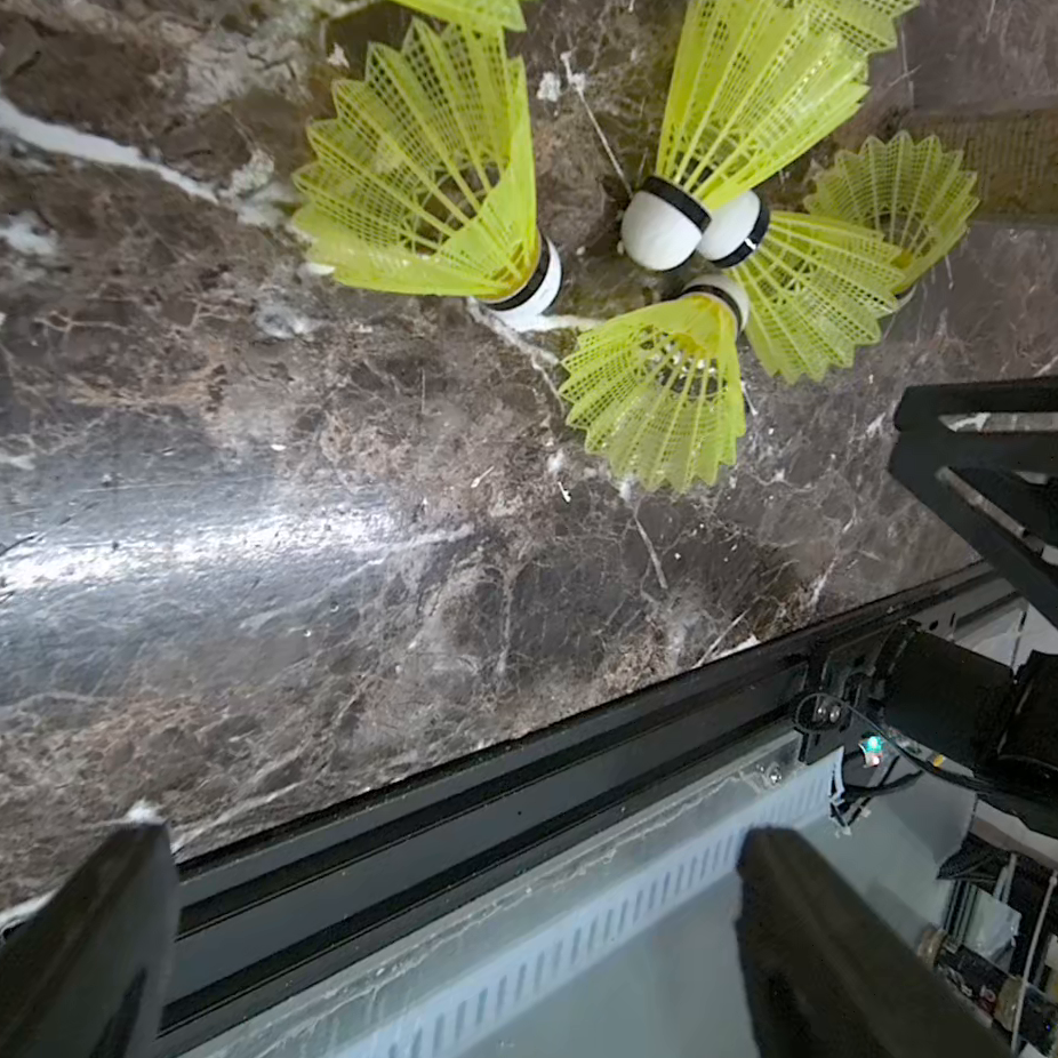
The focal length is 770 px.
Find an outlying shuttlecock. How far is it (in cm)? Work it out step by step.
Pixel: (649, 387)
Opposite edges: (650, 488), (655, 306)
Apparent size = sqrt((655 - 650)**2 + (488 - 306)**2) = 182 px
Real size ~ 6.1 cm
Depth = focal length * real size / apparent size = 770 * 6.1 / 182 = 25.8 cm
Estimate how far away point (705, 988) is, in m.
0.447
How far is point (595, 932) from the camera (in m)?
0.358
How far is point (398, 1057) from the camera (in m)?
0.289
